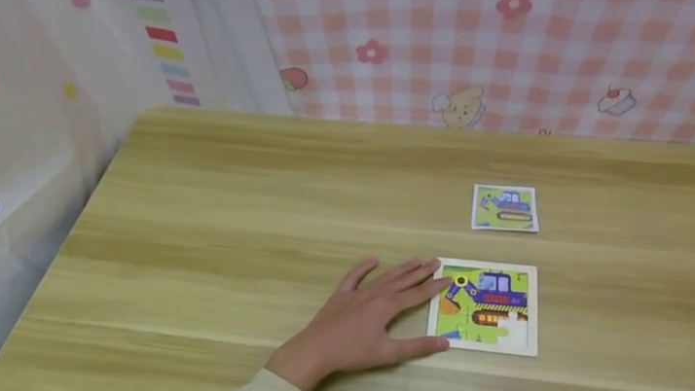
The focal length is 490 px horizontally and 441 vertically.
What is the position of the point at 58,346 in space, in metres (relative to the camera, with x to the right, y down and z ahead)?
(-0.293, 0.172, 0.505)

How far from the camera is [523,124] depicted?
2.042ft

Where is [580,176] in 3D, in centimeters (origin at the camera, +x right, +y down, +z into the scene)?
(28.4, -2.6, 57.7)

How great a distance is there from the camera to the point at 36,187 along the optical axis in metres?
0.574

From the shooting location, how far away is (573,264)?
49.7 cm

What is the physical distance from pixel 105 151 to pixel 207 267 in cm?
25.3

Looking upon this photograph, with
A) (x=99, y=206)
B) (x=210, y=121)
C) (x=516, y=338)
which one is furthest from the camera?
(x=210, y=121)

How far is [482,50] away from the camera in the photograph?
55.3 centimetres

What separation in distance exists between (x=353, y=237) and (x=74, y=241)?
323mm

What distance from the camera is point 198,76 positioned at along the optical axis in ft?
2.179

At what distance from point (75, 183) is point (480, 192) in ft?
1.617

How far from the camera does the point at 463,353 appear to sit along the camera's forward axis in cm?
45.0

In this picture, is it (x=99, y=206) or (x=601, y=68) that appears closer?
(x=601, y=68)

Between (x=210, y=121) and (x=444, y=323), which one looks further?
(x=210, y=121)

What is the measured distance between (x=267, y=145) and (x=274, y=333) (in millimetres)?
281

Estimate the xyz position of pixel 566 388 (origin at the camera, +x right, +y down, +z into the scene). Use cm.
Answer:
(20.6, 20.2, 42.2)

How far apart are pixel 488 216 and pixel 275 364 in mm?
300

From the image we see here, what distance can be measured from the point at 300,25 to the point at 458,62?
0.593ft

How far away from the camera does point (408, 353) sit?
439 millimetres

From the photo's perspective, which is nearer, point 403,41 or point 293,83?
point 403,41

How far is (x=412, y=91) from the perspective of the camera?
622 mm

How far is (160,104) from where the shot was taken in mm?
714

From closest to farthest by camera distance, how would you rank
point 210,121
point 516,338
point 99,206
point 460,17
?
1. point 516,338
2. point 460,17
3. point 99,206
4. point 210,121
